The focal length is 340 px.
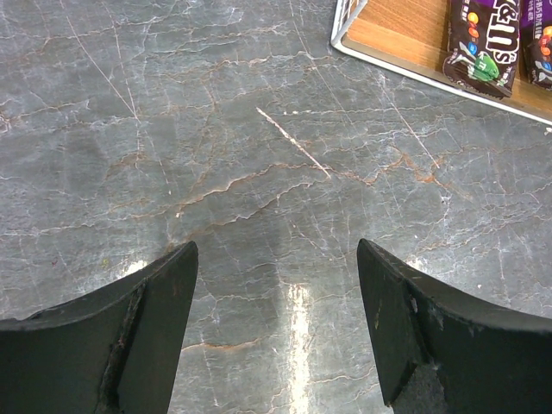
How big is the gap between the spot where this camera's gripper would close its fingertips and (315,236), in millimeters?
76

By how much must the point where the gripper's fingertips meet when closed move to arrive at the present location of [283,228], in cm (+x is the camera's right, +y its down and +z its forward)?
(0.3, -0.5, 6.8)

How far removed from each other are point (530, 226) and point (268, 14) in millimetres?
258

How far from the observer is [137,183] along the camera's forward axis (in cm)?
20.0

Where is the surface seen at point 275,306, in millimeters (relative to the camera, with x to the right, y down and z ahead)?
(-3, 61, 209)

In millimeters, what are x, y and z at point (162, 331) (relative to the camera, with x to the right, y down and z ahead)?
(-37, 39, 106)

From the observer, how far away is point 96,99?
0.660 feet

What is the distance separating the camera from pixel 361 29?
9.36 inches

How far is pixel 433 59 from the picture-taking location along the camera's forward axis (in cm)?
24.9

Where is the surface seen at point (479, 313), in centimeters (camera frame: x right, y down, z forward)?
(4.2, 2.2, 7.1)

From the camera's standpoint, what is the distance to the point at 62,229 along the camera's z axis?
187 mm

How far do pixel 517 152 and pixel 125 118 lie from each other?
0.298 m

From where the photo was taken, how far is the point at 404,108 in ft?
0.832

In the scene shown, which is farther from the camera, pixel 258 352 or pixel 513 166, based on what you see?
pixel 513 166

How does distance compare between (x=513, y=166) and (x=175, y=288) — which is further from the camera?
(x=513, y=166)

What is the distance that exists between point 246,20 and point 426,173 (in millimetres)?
169

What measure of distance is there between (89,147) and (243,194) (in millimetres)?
94

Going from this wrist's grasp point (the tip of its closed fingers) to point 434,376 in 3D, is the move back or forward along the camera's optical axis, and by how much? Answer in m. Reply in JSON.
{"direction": "back", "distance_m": 0.074}

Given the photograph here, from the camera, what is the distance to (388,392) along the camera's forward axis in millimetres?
107

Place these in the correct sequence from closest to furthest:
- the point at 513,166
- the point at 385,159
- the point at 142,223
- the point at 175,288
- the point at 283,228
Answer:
the point at 175,288
the point at 142,223
the point at 283,228
the point at 385,159
the point at 513,166

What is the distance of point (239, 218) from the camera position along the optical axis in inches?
8.33

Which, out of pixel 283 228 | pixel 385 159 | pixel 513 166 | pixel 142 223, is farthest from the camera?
pixel 513 166

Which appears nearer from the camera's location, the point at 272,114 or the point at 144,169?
the point at 144,169

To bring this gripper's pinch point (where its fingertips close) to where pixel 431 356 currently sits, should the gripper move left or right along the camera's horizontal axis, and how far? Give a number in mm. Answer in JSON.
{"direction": "right", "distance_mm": 36}

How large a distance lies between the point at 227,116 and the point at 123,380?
0.172m

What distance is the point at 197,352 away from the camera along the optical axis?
0.637 ft

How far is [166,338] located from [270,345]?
108 mm
